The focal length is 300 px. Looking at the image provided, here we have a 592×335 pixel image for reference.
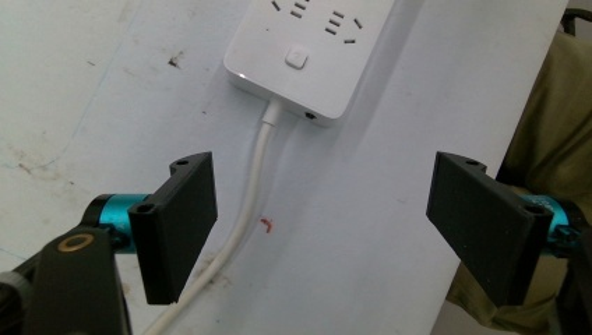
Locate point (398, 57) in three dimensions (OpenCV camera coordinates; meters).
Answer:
(0.079, -0.084, 0.232)

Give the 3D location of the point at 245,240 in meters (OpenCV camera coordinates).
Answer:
(-0.037, 0.053, 0.218)

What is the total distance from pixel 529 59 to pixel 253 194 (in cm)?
24.3

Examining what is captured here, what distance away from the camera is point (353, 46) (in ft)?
0.659

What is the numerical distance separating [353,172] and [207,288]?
0.135 meters

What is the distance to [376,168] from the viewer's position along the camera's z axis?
22.7cm

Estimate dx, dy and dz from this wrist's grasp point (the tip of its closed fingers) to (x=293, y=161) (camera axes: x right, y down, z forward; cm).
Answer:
(-1.1, -1.2, 11.0)

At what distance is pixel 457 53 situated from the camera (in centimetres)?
23.6

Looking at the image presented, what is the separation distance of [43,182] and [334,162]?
206 mm

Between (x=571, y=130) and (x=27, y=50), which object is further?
(x=571, y=130)

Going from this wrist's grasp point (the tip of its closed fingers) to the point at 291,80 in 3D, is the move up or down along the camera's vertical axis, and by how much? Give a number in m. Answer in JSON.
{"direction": "up", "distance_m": 0.064}

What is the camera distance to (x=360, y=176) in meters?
0.226

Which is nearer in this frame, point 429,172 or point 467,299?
point 429,172

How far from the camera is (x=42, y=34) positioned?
215mm

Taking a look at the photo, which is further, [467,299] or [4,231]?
[467,299]

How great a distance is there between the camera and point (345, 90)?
0.652ft

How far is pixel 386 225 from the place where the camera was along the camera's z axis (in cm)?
22.6

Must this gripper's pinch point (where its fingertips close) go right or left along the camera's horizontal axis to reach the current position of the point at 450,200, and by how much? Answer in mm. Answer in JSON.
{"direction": "right", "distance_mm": 40}

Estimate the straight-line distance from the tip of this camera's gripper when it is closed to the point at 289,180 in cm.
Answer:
11.0

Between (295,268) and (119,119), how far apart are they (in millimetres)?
166

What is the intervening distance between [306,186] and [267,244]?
2.00 inches

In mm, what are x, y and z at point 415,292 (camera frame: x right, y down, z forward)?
(89, 93, 225)

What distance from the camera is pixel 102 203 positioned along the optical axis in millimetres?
82

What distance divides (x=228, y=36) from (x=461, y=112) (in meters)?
0.187

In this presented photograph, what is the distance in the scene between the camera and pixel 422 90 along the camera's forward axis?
0.233 m
